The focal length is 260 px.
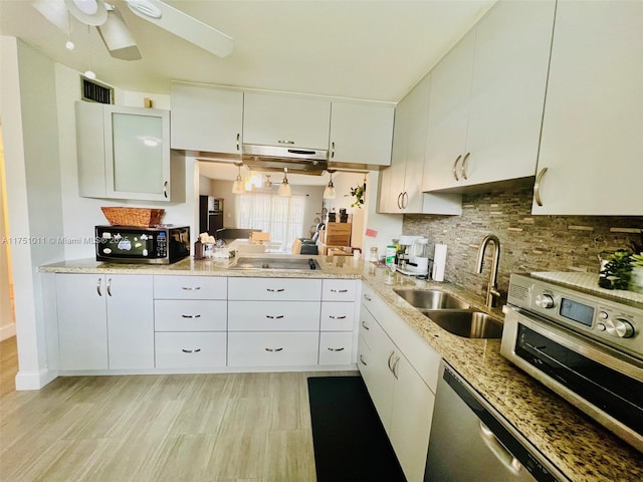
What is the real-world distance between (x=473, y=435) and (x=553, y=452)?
276mm

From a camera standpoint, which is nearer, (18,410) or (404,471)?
(404,471)

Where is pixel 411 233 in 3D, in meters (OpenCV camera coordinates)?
(0.88, -0.07, 2.55)

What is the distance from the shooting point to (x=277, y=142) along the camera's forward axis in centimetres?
212

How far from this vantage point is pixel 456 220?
1.90m

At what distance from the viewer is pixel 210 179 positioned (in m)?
7.57

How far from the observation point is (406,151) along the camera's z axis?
78.4 inches

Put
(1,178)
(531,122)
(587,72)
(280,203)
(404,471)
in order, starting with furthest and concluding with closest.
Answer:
(280,203)
(1,178)
(404,471)
(531,122)
(587,72)

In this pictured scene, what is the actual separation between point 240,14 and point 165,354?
89.1 inches

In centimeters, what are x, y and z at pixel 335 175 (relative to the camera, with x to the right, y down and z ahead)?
(34, -163, 641)

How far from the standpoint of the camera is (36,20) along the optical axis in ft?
4.72

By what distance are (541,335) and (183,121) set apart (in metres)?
2.45

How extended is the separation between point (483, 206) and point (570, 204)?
0.92m

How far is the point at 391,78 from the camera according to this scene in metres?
1.84

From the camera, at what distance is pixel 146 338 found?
1.95m

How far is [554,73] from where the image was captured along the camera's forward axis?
85 cm

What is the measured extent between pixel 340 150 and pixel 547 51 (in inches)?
57.7

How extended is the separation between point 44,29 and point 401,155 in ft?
7.85

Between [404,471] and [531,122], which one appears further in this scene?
[404,471]

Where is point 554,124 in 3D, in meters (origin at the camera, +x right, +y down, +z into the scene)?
(0.75, -0.38, 0.84)

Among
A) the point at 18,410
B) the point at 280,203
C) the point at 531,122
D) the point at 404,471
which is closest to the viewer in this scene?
the point at 531,122

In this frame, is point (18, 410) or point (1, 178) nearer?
point (18, 410)

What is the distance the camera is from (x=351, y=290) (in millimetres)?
2100
